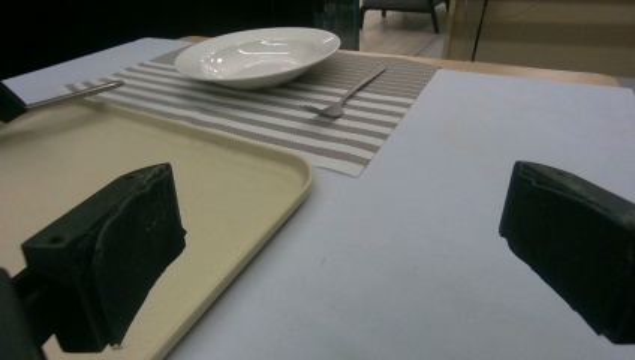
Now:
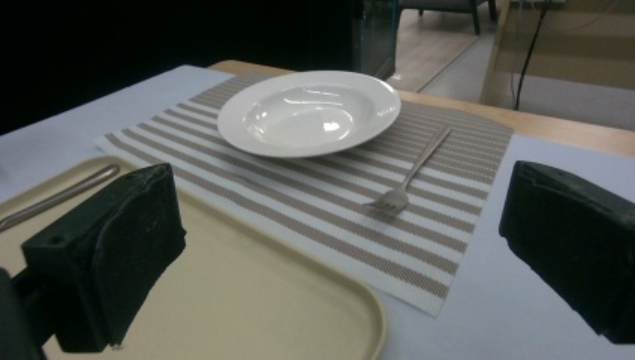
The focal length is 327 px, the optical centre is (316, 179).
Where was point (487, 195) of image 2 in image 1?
[410, 105]
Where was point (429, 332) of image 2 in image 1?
[350, 186]
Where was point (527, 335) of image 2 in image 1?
[428, 180]
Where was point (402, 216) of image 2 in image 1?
[337, 122]
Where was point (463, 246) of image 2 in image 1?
[386, 136]
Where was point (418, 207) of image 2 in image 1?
[351, 116]
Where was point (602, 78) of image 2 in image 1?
[540, 61]
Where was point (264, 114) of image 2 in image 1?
[219, 60]
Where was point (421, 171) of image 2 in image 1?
[356, 94]
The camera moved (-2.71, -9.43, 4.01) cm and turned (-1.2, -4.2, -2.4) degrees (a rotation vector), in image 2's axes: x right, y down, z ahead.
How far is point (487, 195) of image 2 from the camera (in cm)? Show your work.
Same point in image 1: (410, 105)
Lens distortion: small
Without the rotation = (410, 105) rotated by (1.2, 4.2, 2.4) degrees = (440, 100)
Parallax in y = 100 - 195 = -95 px
Pixels from centre = 100 - 179 = -79 px
Depth = (focal length * move down - pixels from centre * move ahead) / parallax = (327 * (-9.43) - (-79) * 4.01) / (-95) = (-3083.61 - (-316.79)) / (-95) = -2766.82 / (-95) = 29.1 cm
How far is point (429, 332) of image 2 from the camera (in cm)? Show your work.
Same point in image 1: (350, 186)
Lens distortion: small
Without the rotation = (350, 186) rotated by (1.2, 4.2, 2.4) degrees = (374, 181)
Parallax in y = 181 - 332 = -151 px
Pixels from centre = 181 - 179 = 2 px
Depth = (focal length * move down - pixels from centre * move ahead) / parallax = (327 * (-9.43) - 2 * 4.01) / (-151) = (-3083.61 - 8.02) / (-151) = -3091.63 / (-151) = 20.5 cm
